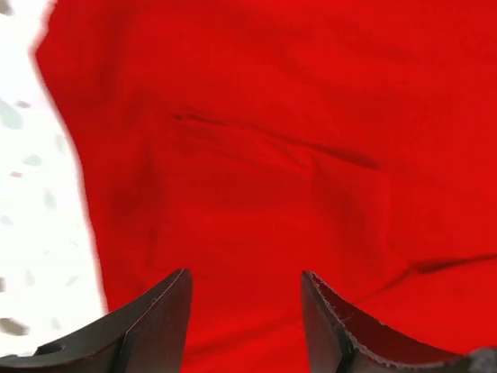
Operator: How far back from the lens is the red cloth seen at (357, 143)? Tell me briefly.
Robot: The camera is 21.5 cm from the red cloth.
Operator: Is the gripper pointing at the red cloth tightly enough, meaning within 4 cm? Yes or no?
Robot: No
